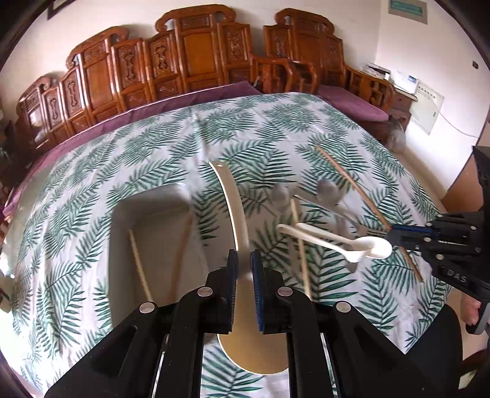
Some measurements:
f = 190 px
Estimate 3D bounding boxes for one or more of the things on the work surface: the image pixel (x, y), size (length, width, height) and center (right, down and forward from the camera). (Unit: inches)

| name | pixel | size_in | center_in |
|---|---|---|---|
| metal spoon | [328, 193] | [1.9, 1.6, 0.8] | [5.6, -0.4, 11.6] |

